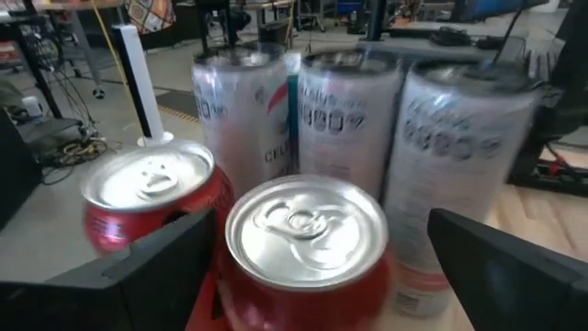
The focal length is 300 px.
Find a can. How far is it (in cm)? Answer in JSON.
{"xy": [470, 100], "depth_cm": 12.1}
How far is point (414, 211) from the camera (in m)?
0.158
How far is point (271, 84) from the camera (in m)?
0.166
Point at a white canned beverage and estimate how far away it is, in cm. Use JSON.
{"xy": [350, 78], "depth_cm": 14.3}
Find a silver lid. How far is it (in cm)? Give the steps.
Location: (307, 230)
Opposite edges: (225, 233), (387, 233)
Apparent size = 387 - 225 = 162 px
Actual size ≈ 5.5 cm
Distance = focal length * actual size / apparent size = 300 * 5.5 / 162 = 10.2 cm
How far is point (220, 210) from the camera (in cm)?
13.0
